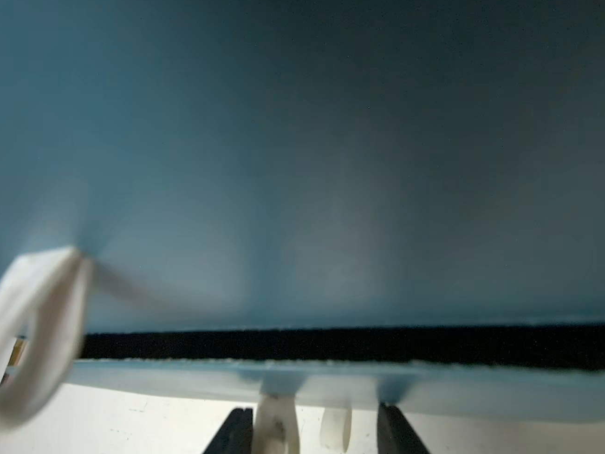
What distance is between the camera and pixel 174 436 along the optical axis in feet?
0.750

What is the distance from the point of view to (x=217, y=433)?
7.8 centimetres

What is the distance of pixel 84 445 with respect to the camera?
25.8cm

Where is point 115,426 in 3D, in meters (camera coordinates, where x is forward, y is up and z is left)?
(0.254, -0.155, 0.154)

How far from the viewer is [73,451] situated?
26.0 centimetres

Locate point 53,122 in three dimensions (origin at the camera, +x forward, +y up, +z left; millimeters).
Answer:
(38, 11, 29)

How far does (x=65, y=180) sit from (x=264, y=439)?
80 millimetres

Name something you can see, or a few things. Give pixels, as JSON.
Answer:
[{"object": "dark slit", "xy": [348, 347]}]

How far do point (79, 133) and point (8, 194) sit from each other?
0.056ft

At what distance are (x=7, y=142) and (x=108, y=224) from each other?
0.045 ft

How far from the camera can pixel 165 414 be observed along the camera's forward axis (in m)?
0.241

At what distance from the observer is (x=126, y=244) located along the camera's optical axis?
0.049 meters

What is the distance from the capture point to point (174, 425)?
0.233 meters

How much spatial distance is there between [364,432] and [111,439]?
0.210m

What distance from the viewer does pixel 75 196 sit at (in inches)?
1.70
